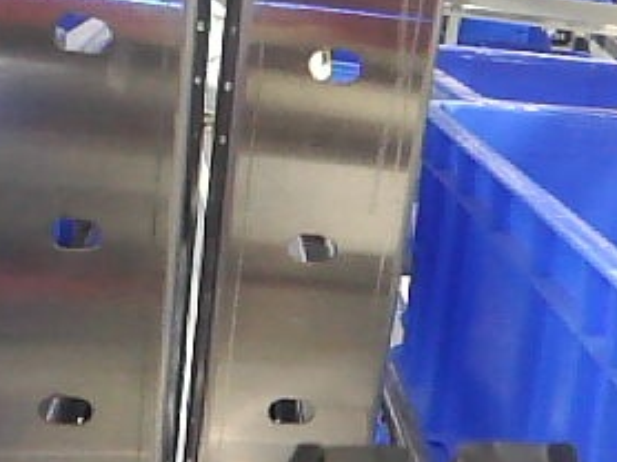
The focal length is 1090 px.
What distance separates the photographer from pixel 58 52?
25.3 cm

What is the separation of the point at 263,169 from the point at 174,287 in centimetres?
3.7

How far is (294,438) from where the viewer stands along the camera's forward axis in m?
0.284

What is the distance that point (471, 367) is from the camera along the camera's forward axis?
0.432 metres

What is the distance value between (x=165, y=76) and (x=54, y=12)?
0.090 ft

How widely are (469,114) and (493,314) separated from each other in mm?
250

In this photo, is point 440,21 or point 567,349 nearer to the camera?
point 440,21

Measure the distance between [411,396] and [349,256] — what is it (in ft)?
0.923

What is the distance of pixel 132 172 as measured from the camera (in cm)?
26.4

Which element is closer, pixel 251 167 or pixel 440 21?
pixel 440 21

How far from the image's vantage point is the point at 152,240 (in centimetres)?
27.2

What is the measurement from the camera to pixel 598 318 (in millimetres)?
316

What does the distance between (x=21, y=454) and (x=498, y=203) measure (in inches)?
6.96

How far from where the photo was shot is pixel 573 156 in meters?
0.649

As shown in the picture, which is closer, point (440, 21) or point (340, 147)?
point (440, 21)

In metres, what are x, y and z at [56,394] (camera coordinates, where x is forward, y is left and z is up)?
(0.287, 0.063, -0.041)

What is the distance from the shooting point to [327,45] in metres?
0.265

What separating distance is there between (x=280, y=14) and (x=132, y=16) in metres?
0.034

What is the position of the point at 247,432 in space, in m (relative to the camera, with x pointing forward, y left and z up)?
(0.282, 0.015, -0.051)

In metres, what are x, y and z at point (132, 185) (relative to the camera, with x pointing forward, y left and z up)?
(0.266, 0.041, 0.011)

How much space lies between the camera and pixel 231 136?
268mm
